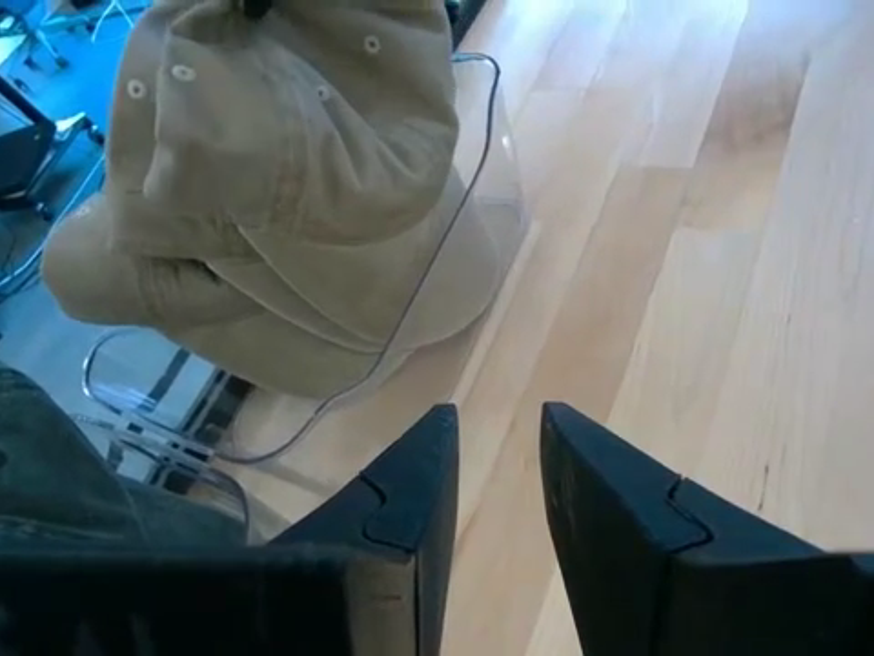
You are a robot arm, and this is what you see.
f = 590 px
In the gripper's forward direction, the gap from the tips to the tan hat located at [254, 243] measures 7 in.
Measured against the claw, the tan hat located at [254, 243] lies left.
